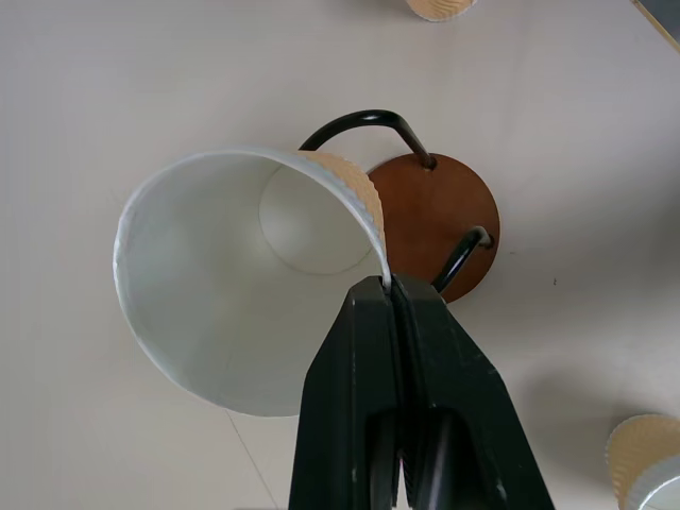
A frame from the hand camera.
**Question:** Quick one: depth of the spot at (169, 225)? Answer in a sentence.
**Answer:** I'd estimate 102 mm.

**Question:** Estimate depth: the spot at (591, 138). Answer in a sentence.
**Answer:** The spot at (591, 138) sits about 258 mm away.

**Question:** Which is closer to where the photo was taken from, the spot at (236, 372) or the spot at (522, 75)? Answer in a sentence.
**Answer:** It looks like the spot at (236, 372) is nearer.

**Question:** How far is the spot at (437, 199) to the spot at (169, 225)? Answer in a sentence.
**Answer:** It's about 210 mm.

